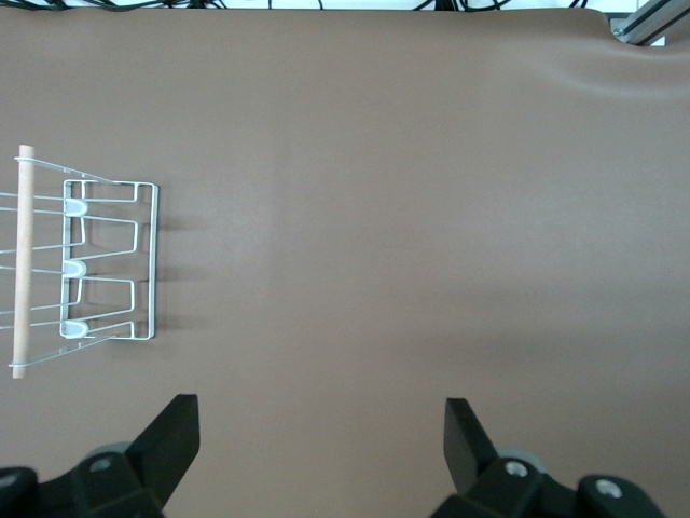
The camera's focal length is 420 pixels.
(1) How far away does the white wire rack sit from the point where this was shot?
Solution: 60.8 cm
